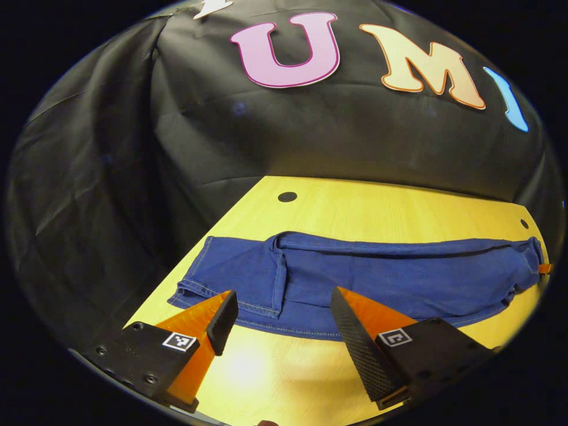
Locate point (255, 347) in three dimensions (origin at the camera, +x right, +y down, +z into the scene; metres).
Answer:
(-0.034, 0.189, 0.178)

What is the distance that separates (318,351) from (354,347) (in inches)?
5.42

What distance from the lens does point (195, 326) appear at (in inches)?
3.02

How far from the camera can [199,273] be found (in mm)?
307

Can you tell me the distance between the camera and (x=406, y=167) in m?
0.44

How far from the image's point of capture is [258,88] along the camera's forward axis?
42.1 cm

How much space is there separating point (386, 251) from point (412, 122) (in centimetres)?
36.9

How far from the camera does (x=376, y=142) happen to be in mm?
425

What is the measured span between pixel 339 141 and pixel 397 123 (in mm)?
172

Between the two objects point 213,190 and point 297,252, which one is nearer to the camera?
point 297,252

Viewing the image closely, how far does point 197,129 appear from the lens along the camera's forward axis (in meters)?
0.57

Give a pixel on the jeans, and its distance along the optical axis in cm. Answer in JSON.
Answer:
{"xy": [376, 278], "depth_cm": 24.9}

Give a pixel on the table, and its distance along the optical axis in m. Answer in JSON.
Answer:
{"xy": [376, 207], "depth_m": 0.422}

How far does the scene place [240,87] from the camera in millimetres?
428

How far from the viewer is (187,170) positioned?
2.296 ft

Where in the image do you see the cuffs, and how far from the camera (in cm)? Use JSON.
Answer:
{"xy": [226, 278], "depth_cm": 28.9}

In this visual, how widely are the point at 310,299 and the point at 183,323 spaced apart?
195mm

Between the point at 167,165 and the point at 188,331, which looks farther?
the point at 167,165

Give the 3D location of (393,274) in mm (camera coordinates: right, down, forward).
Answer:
(173, 109, 247)

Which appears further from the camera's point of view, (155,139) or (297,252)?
(155,139)
